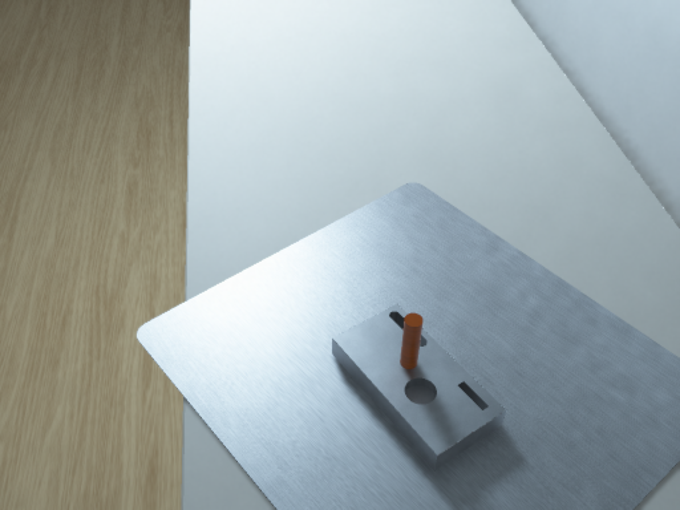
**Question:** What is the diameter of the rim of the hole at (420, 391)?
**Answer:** 27 millimetres.

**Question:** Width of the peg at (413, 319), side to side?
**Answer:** 15 millimetres.

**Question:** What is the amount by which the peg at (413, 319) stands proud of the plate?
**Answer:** 55 millimetres.

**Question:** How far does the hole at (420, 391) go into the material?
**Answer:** 10 millimetres.

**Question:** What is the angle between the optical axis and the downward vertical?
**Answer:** 47°.

